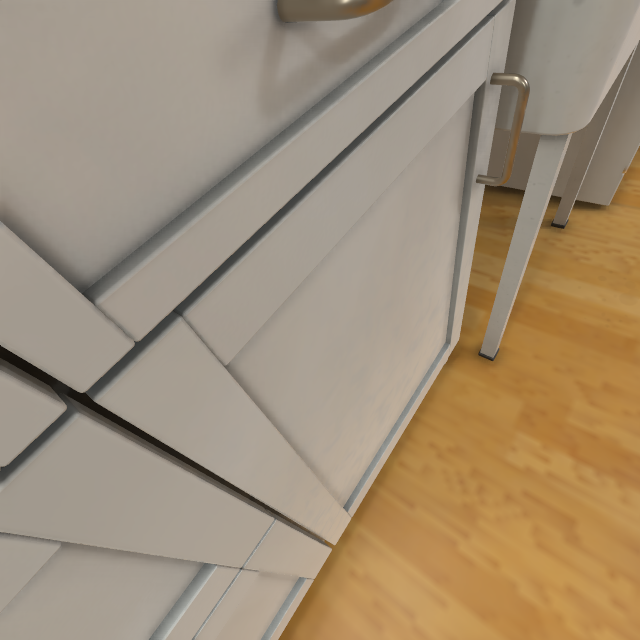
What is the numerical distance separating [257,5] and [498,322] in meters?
0.719

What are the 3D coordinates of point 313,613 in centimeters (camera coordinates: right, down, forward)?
(-1.1, 51.2, 62.8)

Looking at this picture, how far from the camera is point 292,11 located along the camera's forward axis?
0.501 ft

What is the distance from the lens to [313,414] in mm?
351

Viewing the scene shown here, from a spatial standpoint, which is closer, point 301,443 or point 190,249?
point 190,249

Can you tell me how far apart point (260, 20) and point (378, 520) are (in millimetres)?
756

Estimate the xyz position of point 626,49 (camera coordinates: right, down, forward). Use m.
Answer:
(0.359, -0.317, 0.421)

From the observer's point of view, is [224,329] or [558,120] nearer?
[224,329]

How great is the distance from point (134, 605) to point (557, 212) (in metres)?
1.200

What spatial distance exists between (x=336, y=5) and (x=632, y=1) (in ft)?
1.240

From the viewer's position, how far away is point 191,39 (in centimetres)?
13.5

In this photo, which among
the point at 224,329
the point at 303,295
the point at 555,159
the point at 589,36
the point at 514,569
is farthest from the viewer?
the point at 514,569

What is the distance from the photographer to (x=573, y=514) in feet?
2.081

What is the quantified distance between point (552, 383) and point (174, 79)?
879 mm

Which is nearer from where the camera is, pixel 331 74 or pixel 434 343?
pixel 331 74

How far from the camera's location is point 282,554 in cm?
40.4

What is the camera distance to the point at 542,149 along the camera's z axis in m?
0.469

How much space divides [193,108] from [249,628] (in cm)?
55.4

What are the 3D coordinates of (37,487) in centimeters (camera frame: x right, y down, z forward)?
(-11.3, 6.7, 14.3)

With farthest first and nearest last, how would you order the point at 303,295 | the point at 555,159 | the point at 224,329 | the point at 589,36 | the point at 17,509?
the point at 555,159 > the point at 589,36 > the point at 303,295 > the point at 224,329 > the point at 17,509

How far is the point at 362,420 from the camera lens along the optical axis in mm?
483

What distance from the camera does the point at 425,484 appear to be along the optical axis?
2.334 feet

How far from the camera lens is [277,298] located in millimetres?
219
